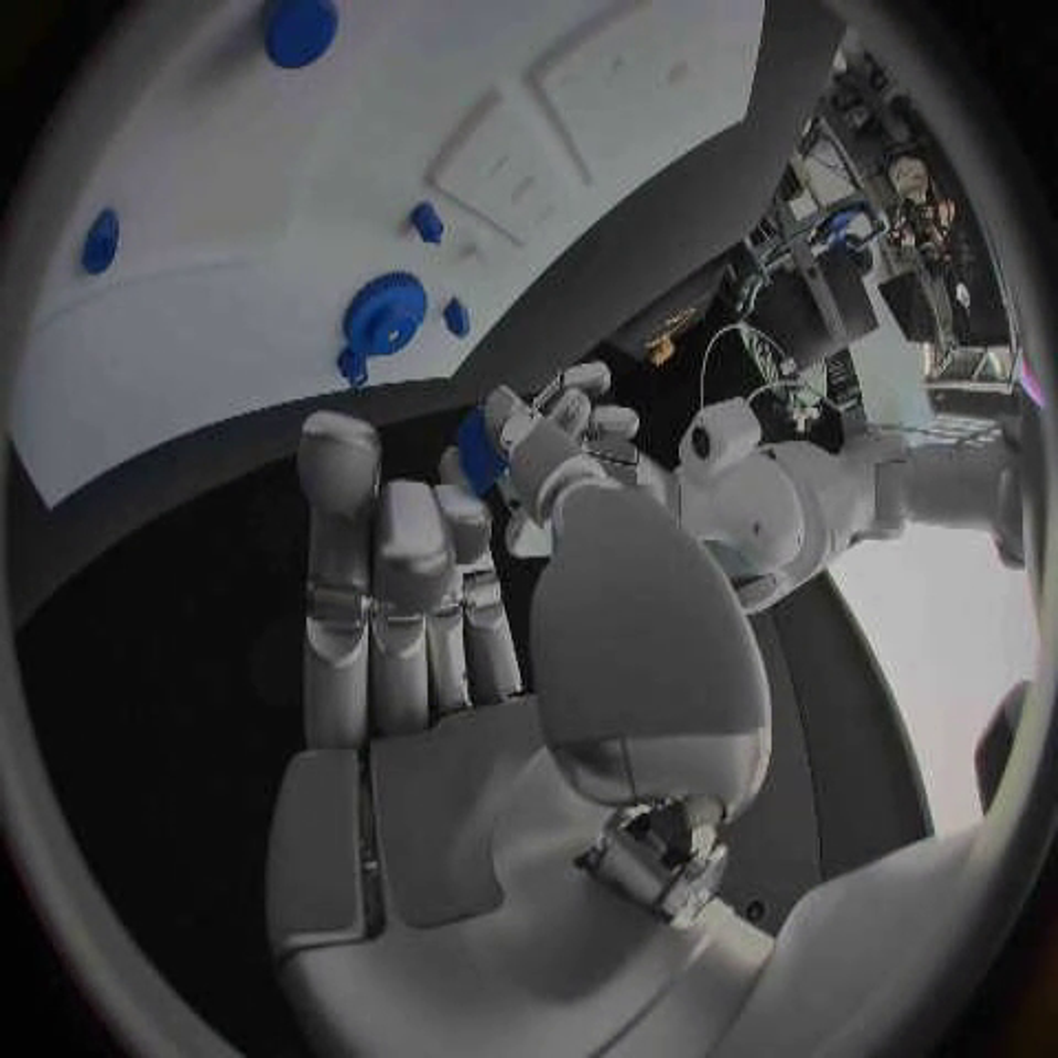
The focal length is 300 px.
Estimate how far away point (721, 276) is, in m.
1.035
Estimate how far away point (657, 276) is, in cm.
40.9
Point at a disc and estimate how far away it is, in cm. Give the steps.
Position in the image: (386, 311)
Endpoints: (385, 276), (385, 353)
Size in the image = 353 - 276 = 77 px
True size ~ 4.3 cm
Depth = focal length * true size / size in the image = 300 * 4.3 / 77 = 16.8 cm
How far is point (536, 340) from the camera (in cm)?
41.6
